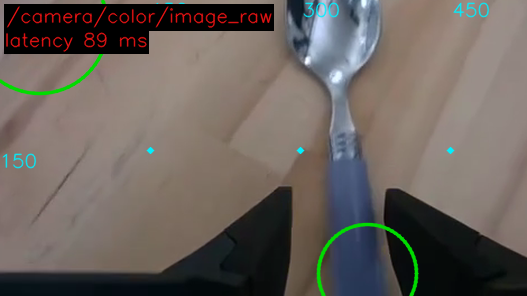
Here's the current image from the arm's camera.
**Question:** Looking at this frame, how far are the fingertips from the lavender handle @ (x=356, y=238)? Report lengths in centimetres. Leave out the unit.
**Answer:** 0.9

